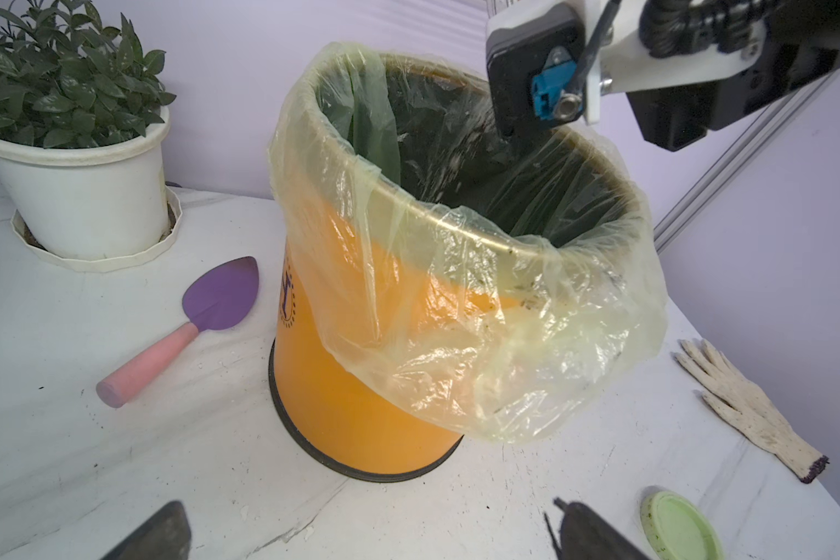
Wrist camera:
so is the pink handle more than 0.2 m from the fingertips in a straight line or what?
yes
Considering only straight-line distance, is the purple trowel more than 0.68 m from the gripper's fingertips?
no
